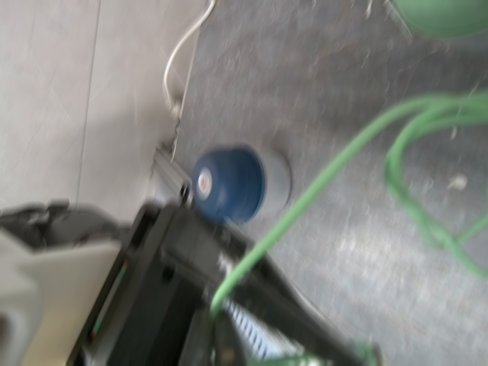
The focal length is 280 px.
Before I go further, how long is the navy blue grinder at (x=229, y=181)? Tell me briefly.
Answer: Best guess, 0.129 m.
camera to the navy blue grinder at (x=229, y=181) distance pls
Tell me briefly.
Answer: The navy blue grinder at (x=229, y=181) sits about 0.318 m away.
